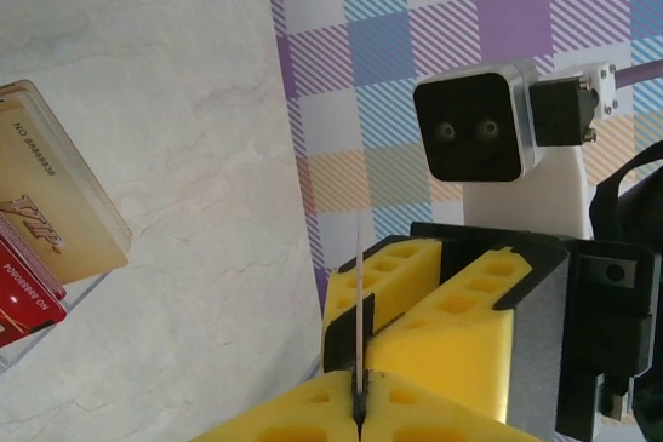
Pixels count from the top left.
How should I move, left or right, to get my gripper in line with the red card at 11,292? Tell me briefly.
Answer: Going by the photo, left.
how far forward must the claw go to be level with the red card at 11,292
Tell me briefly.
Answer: The red card at 11,292 is 9.7 centimetres ahead.
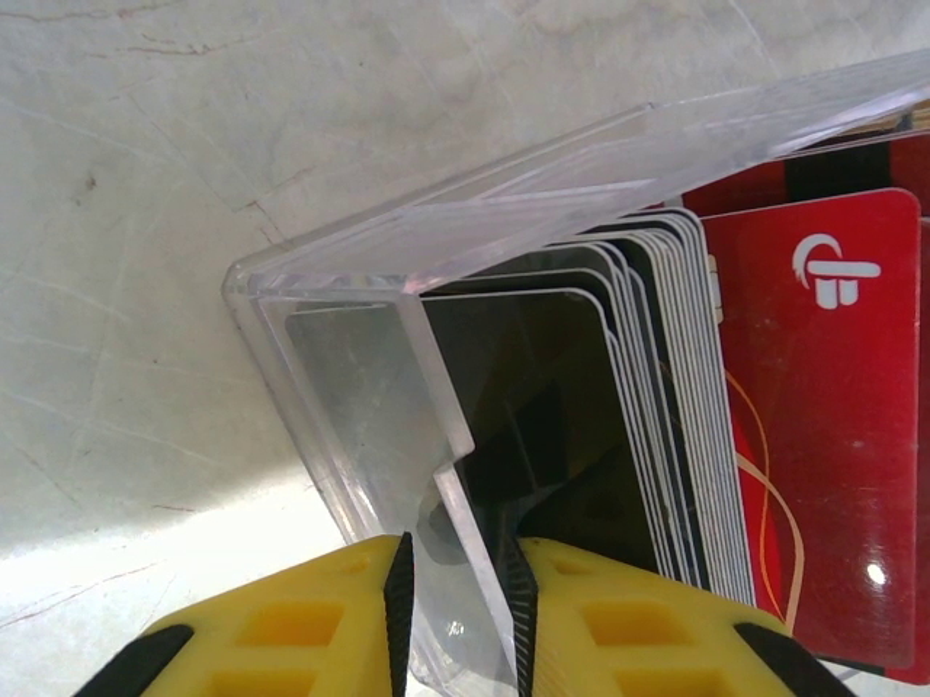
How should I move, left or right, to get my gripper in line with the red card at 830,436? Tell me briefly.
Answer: Going by the photo, right.
